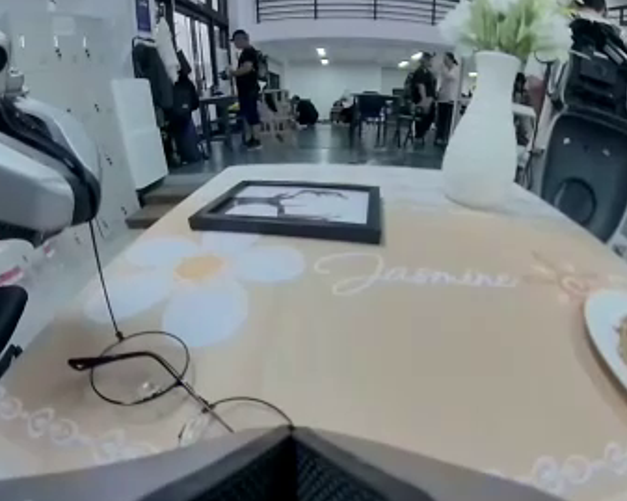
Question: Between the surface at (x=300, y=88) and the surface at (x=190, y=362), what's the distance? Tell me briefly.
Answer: It's about 500.8cm.

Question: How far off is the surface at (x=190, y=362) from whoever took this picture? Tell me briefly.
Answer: I'd say 14.1cm.

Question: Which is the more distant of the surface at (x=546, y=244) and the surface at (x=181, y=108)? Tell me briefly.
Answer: It's the surface at (x=181, y=108).

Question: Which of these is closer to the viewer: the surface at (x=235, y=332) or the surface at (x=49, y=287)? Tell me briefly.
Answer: The surface at (x=235, y=332), by the look of it.

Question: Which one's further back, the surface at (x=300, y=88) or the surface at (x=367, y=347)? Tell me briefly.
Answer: Probably the surface at (x=300, y=88).

